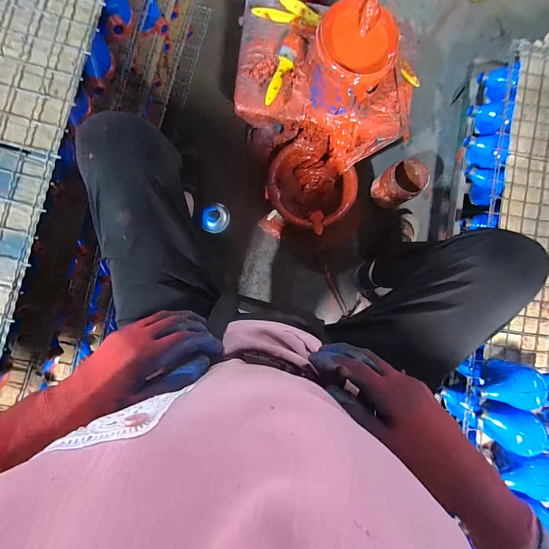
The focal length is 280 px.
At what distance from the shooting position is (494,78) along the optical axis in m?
0.652

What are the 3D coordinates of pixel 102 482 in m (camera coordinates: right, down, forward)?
(-0.085, 0.102, 0.140)

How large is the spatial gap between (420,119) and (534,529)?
36.21 inches

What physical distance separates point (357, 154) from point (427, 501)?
2.205ft

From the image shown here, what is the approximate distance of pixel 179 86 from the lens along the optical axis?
766mm

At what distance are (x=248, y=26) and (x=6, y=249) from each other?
0.636 m

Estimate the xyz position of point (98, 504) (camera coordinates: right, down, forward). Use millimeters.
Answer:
(-82, 107, 132)

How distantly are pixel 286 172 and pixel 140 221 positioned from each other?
0.516 meters

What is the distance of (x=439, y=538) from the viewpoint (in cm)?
16.2

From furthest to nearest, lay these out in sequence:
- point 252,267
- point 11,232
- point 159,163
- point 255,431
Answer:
point 252,267
point 11,232
point 159,163
point 255,431

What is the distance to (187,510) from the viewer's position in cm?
14.4

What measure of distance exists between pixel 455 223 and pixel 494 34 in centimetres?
65.3

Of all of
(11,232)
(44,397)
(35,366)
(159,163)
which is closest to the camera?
(44,397)

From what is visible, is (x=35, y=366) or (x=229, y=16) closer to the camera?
(x=35, y=366)

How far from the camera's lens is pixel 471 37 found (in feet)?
2.804

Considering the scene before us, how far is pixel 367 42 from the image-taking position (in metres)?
0.511

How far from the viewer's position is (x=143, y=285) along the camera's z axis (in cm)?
33.7

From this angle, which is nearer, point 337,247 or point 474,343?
point 474,343

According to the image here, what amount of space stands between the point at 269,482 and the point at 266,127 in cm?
70.8

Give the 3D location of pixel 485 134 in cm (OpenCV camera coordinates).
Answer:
(50.2, -33.5, 66.8)

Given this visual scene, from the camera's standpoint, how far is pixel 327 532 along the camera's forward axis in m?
0.146

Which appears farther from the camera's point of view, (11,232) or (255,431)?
(11,232)

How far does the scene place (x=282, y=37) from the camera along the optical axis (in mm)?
602
